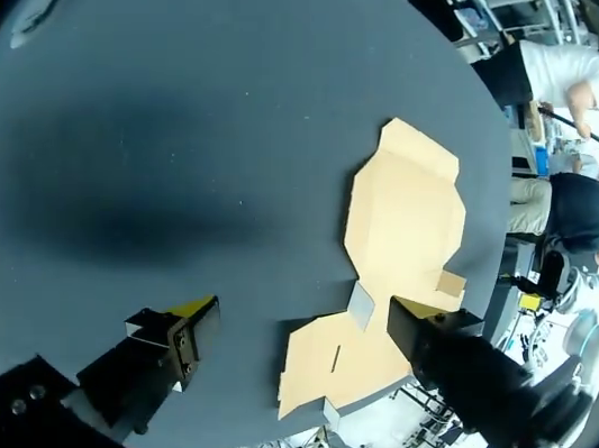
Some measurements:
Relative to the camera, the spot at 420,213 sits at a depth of 28.0 centimetres.
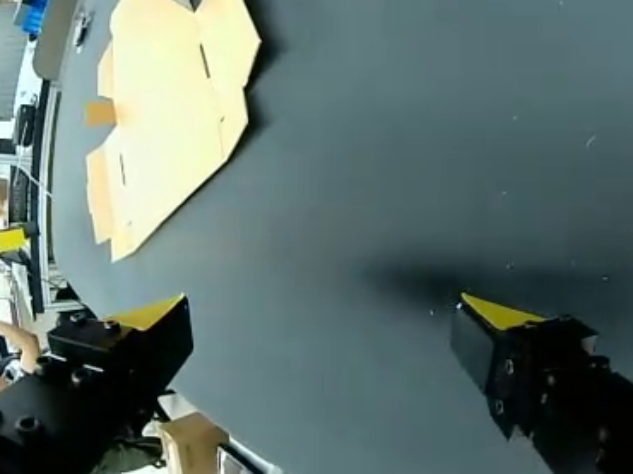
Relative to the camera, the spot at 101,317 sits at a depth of 47.4 centimetres.
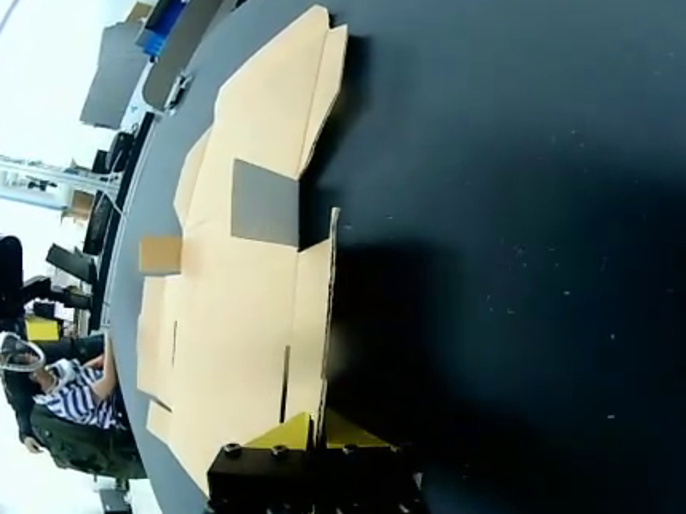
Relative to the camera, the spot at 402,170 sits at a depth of 14.6 centimetres.
